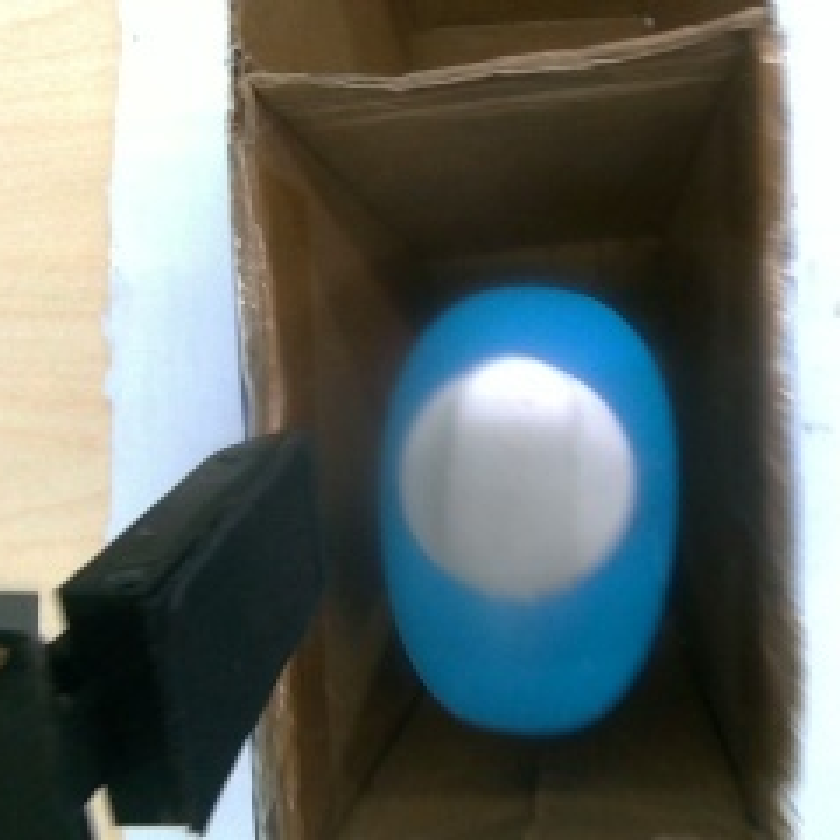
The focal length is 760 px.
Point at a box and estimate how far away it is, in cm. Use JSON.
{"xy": [488, 141], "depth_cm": 17.0}
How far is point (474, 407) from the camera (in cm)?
10.3
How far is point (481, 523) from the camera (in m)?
0.10
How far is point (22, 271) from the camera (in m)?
0.33
